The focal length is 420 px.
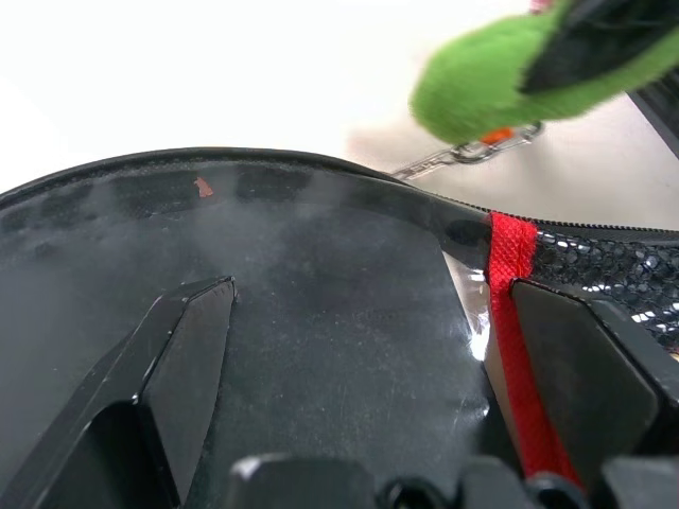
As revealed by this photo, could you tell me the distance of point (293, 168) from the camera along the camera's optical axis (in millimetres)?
126

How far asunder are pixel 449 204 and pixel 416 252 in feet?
0.06

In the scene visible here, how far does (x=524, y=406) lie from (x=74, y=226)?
0.401ft

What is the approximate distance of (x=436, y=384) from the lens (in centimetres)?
10.0

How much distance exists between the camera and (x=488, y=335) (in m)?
0.10

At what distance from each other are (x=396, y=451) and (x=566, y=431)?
0.03 meters

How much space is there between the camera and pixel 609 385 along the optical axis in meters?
0.07

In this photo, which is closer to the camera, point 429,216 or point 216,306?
point 216,306

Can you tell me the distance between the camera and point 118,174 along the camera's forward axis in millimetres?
118

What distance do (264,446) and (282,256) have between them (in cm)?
4.9

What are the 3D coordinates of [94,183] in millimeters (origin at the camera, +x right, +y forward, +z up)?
(-69, 116, 20)

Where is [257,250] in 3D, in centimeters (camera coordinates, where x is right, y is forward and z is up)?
(-2.3, 11.5, 0.2)

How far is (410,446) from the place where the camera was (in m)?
0.09

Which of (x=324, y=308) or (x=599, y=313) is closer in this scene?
(x=599, y=313)

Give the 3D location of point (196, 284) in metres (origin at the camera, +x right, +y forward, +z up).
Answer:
(-0.030, 0.088, -0.006)

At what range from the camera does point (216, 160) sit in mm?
124

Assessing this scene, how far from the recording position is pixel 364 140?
151 mm

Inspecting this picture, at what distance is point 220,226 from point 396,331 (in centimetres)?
5.6

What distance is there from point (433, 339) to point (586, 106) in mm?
73

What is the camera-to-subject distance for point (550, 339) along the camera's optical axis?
8.4cm

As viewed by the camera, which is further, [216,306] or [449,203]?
[449,203]
